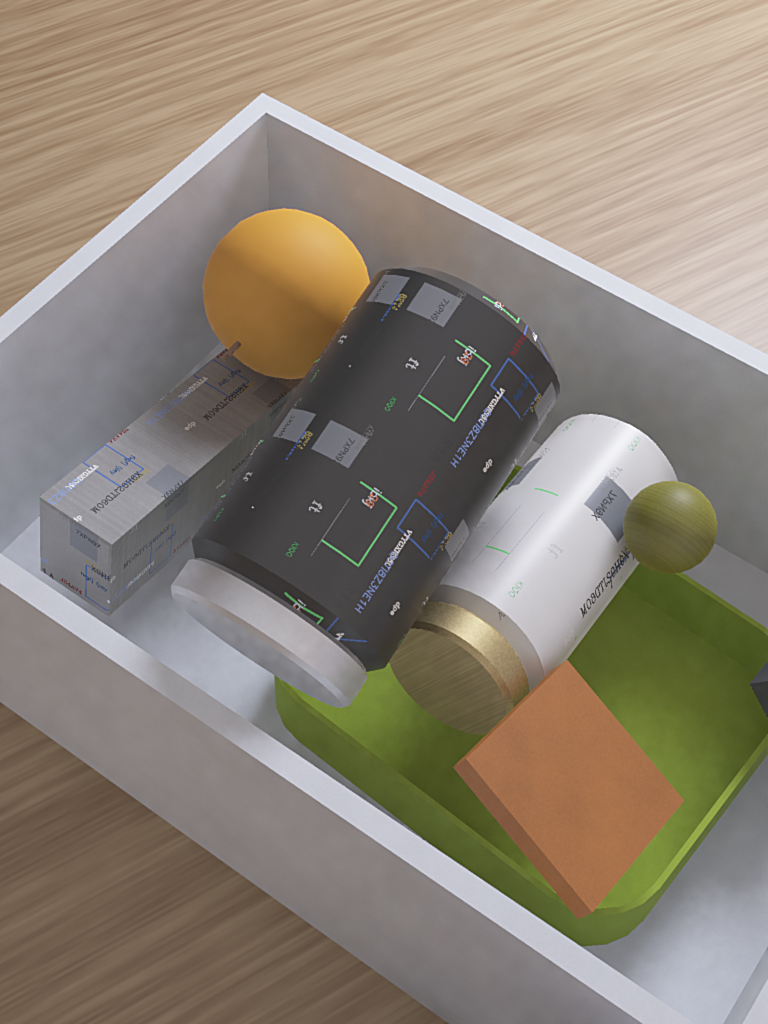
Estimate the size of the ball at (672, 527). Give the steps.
Real size ≈ 3.4 cm
Endpoints: (623, 527), (716, 527)
Size in pixels = 716 − 623 = 93 px
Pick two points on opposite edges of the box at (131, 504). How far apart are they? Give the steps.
Real size ≈ 12.6 cm
Endpoints: (51, 577), (272, 377)
Size in pixels = √((272 − 51)² + (577 − 377)²) = 298 px
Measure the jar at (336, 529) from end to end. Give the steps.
Real size ≈ 15.7 cm
Endpoints: (250, 659), (492, 297)
Size in pixels = √((492 − 250)² + (659 − 297)²) = 435 px
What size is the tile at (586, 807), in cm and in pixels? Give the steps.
Real size ≈ 6.7 cm
Endpoints: (509, 713), (632, 862)
Size in pixels = √((632 − 509)² + (862 − 713)²) = 193 px
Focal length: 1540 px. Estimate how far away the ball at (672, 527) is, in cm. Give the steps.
Depth = focal length × real size ÷ size in pixels = 1540 × 3.4 ÷ 93 = 56.3 cm
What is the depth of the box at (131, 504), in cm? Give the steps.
Depth = focal length × real size ÷ size in pixels = 1540 × 12.6 ÷ 298 = 65.1 cm
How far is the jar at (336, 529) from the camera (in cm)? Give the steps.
Depth = focal length × real size ÷ size in pixels = 1540 × 15.7 ÷ 435 = 55.6 cm
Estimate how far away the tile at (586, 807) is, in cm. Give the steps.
Depth = focal length × real size ÷ size in pixels = 1540 × 6.7 ÷ 193 = 53.5 cm
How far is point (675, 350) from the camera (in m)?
0.630
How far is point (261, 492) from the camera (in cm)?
52.1
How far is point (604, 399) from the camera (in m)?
0.679
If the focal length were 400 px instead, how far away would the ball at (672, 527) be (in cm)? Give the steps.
Depth = focal length × real size ÷ size in pixels = 400 × 3.4 ÷ 93 = 14.6 cm
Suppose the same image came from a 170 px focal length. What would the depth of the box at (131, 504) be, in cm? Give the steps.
Depth = focal length × real size ÷ size in pixels = 170 × 12.6 ÷ 298 = 7.2 cm
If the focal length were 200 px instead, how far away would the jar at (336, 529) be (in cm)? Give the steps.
Depth = focal length × real size ÷ size in pixels = 200 × 15.7 ÷ 435 = 7.2 cm
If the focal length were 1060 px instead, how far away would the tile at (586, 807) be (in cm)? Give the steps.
Depth = focal length × real size ÷ size in pixels = 1060 × 6.7 ÷ 193 = 36.8 cm
